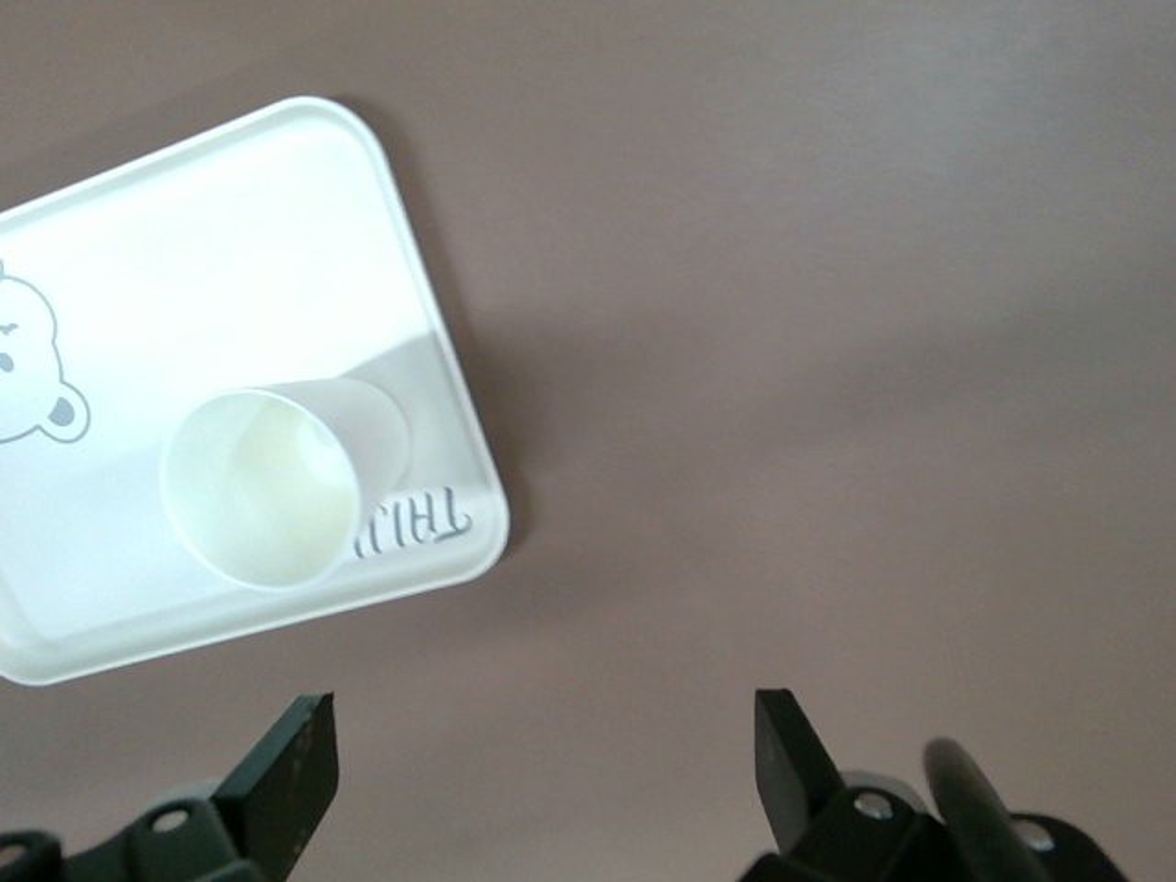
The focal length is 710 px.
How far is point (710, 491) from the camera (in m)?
0.325
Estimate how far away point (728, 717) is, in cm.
35.4
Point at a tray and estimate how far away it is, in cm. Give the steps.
Position in the image: (243, 256)
Edge pixels: (147, 156), (263, 629)
Apparent size = √((263 - 147)² + (629 - 156)²) = 487 px
Real size ≈ 22.8 cm
Depth = focal length · real size / apparent size = 710 · 22.8 / 487 = 33.2 cm
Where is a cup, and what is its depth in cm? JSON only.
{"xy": [276, 473], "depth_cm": 34.1}
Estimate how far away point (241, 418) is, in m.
0.316
